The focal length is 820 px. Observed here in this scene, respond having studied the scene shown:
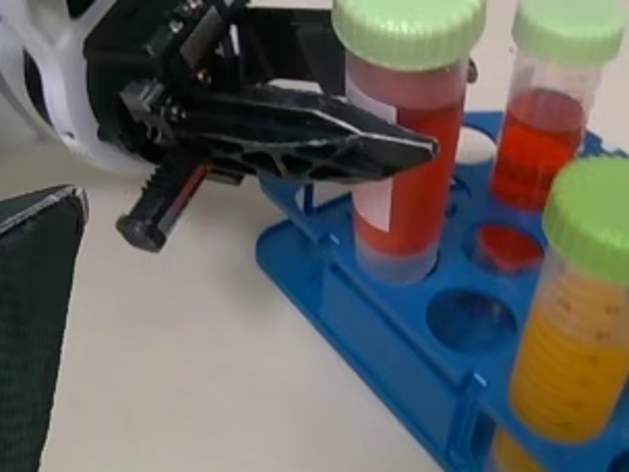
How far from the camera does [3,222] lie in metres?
0.082

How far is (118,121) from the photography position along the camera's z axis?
24.9 cm

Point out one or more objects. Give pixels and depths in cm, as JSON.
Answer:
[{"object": "pale green cap", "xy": [410, 5], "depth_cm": 19.9}]

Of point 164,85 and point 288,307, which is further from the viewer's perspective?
point 288,307

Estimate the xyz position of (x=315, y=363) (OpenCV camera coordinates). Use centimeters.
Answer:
(0.0, 4.6, 30.4)

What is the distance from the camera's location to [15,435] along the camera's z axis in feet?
0.260

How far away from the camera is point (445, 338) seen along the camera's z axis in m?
0.266

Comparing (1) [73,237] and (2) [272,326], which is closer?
(1) [73,237]

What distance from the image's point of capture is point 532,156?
0.924 feet

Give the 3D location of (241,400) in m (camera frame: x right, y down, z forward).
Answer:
(-0.026, 0.056, 0.291)

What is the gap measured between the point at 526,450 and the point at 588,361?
0.041 metres

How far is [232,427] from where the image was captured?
283 millimetres

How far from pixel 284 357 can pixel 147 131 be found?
0.101 metres

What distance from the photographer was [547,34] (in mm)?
250

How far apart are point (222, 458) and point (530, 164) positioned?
0.471 feet

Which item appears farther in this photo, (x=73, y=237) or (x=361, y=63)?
(x=361, y=63)

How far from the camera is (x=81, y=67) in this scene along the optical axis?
240mm
